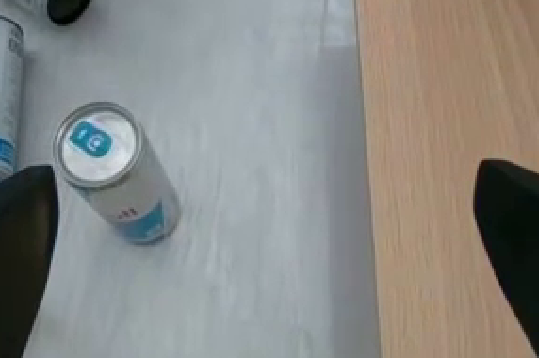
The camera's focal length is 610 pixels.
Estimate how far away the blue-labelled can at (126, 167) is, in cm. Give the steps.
Real size ~ 4.8 cm
Edge pixels: (88, 203), (150, 145)
Size in pixels = sqrt((150 - 88)**2 + (203 - 145)**2) = 85 px
Depth = focal length * real size / size in pixels = 610 * 4.8 / 85 = 34.4 cm
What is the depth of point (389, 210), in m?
0.293
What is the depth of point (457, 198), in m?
0.291
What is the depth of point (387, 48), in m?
0.333
